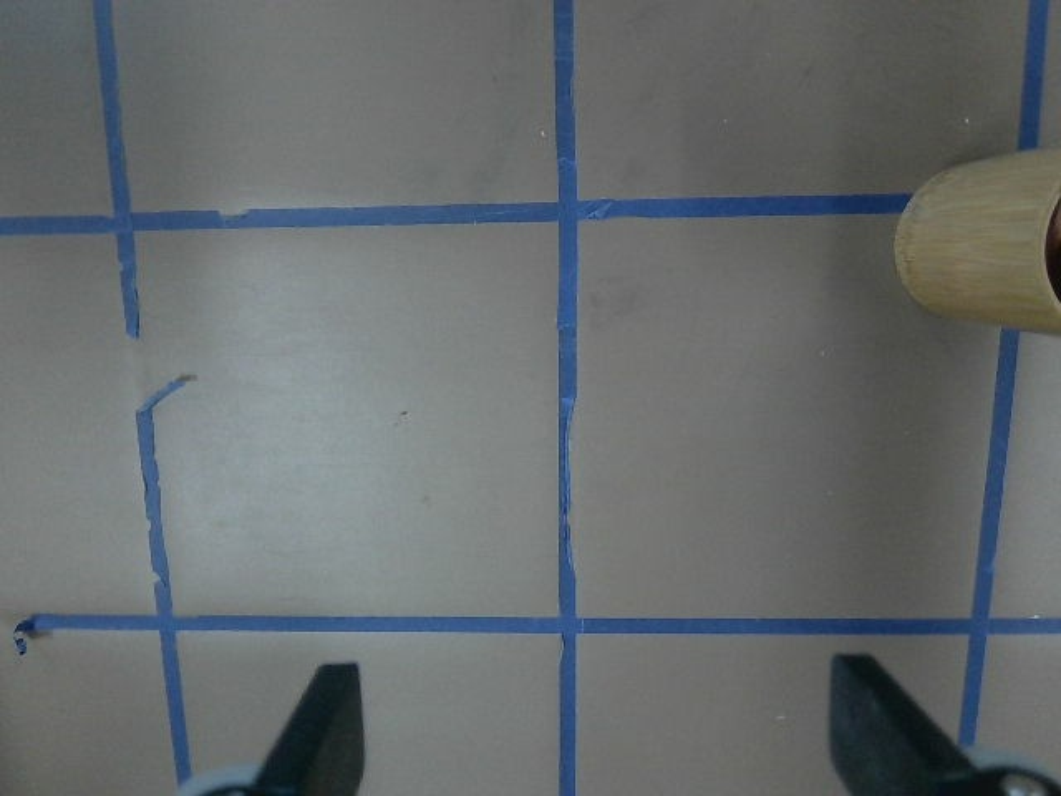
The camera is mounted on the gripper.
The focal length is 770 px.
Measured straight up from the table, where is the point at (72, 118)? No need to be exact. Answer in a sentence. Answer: Its height is 0 in.
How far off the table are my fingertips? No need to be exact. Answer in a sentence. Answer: The drop is 11 in.
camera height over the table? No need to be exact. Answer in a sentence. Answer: It's 17 in up.
